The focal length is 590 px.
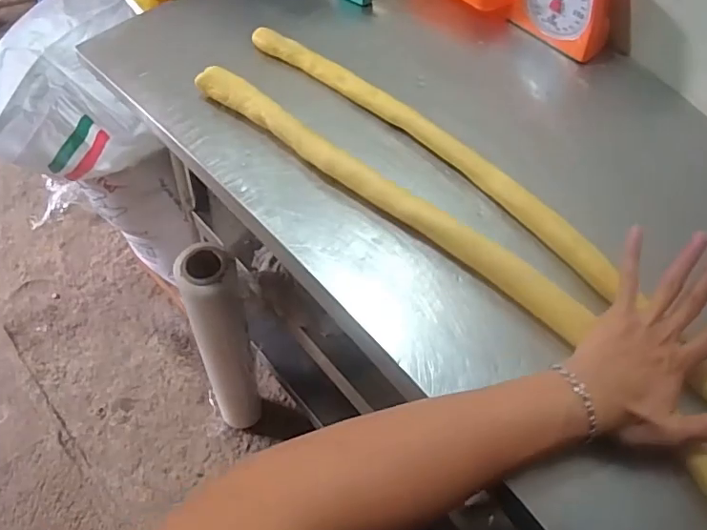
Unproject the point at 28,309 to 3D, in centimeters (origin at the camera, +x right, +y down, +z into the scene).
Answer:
(-79.7, 9.8, 128.9)

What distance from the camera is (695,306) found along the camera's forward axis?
43.1cm

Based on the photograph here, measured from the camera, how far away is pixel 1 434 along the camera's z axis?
43.20 inches

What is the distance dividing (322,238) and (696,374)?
35.6 cm

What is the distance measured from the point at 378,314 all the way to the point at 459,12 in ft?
1.649

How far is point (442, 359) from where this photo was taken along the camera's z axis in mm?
456

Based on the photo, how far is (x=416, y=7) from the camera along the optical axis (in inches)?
30.04

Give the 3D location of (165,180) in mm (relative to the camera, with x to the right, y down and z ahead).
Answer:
(-315, -149, 961)

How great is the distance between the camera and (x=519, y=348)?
0.463m

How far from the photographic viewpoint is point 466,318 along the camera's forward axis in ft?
1.560

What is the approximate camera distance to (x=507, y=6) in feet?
2.389

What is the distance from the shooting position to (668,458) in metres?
0.408

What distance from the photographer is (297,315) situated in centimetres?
82.9

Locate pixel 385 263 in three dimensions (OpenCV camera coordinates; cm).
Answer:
(2.7, -0.2, 50.1)
